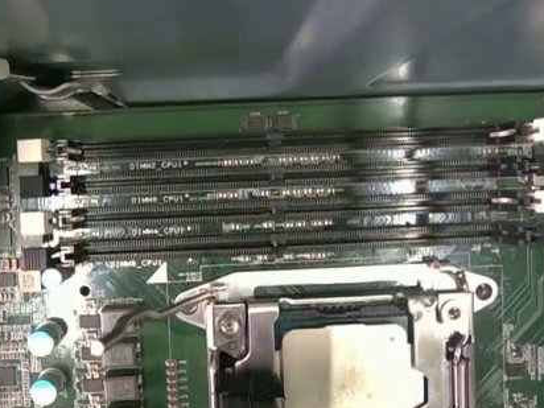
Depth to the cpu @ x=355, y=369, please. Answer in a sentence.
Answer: I'd estimate 0.164 meters.
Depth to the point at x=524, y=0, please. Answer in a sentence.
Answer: I'd estimate 0.090 meters.
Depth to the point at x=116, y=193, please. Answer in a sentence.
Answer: I'd estimate 0.158 meters.
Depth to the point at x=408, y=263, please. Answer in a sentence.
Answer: I'd estimate 0.171 meters.
